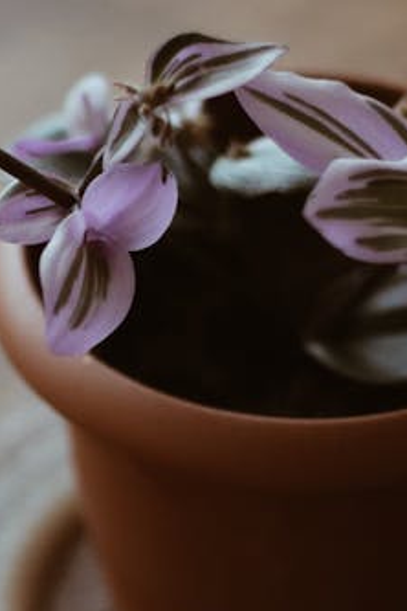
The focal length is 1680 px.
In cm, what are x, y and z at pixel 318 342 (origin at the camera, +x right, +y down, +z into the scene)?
(3, 1, 45)

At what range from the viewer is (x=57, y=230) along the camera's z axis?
0.38 meters

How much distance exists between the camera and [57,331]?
1.25 feet

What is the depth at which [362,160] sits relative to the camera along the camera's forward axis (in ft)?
1.24

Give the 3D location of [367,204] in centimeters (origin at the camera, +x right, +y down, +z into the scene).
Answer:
(4, -2, 38)

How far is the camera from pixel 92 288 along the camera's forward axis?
0.38 m

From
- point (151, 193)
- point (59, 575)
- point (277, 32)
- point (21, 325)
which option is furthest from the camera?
point (277, 32)

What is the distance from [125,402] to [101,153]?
0.07m

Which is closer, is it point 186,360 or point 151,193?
point 151,193

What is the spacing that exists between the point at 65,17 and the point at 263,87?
477 mm

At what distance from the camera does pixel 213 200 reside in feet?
1.55

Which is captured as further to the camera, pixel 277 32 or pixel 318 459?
pixel 277 32

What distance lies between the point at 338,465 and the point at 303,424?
0.01m

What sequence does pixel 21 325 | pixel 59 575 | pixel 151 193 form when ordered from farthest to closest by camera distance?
1. pixel 59 575
2. pixel 21 325
3. pixel 151 193

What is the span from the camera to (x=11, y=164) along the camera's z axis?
39 cm

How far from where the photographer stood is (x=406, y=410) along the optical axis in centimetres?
41

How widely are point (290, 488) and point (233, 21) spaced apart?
1.51ft

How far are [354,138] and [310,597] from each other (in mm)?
134

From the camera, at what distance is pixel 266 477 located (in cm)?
41

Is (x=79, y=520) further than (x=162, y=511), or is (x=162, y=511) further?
(x=79, y=520)

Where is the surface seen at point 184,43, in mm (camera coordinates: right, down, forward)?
(-4, -60, 387)

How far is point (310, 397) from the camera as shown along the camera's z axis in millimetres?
458

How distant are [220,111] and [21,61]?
0.33m
